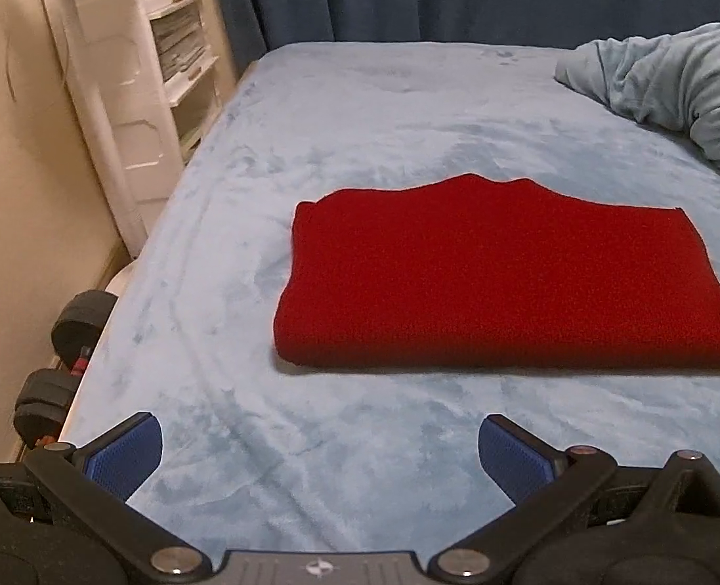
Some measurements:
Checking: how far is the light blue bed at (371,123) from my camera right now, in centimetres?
89.5
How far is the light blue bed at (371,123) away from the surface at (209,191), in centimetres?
35.5
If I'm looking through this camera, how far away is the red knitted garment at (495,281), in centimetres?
48.2
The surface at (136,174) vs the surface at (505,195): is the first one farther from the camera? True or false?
true
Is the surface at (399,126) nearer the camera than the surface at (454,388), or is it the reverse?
surface at (454,388)
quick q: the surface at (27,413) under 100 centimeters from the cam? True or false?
true
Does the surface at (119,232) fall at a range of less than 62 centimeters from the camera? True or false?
false
